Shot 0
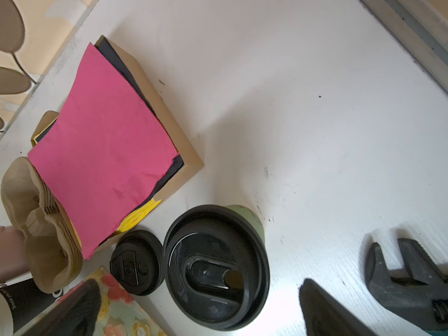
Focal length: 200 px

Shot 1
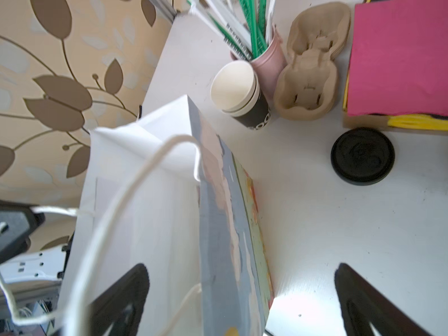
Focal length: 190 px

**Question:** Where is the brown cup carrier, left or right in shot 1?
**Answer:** right

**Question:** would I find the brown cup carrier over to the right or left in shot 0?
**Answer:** left

